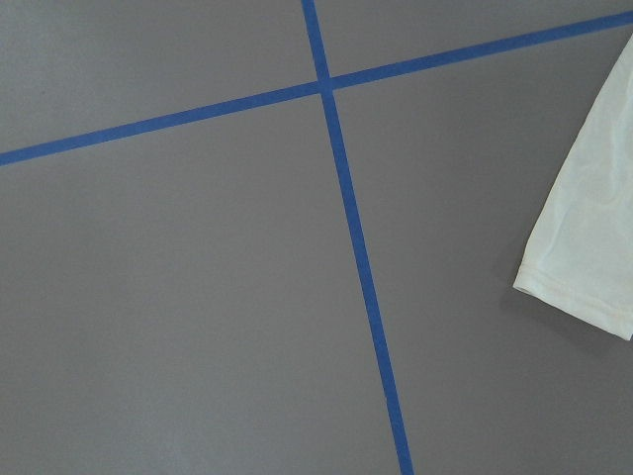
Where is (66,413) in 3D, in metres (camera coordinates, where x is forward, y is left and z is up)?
(0.375, 0.204, -0.141)

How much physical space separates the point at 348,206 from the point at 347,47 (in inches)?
4.97

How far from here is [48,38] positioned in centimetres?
37.3

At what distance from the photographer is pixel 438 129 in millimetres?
362

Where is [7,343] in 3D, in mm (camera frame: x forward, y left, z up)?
(376, 254, -85)

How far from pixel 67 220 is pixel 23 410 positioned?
6.33 inches

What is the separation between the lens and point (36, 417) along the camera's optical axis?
0.38 m

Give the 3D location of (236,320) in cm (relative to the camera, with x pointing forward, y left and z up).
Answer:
(36.9, 6.4, -6.4)

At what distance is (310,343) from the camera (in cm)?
36.7

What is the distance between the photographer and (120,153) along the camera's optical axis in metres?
0.37

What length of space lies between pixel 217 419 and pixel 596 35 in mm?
426

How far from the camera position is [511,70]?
360mm

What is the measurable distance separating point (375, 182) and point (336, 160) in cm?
3.5

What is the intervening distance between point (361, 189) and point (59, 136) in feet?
0.81

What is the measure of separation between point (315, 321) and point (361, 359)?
0.05 metres

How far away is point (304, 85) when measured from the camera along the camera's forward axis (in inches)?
14.40

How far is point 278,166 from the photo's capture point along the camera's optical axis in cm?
36.7

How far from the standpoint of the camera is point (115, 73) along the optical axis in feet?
1.22
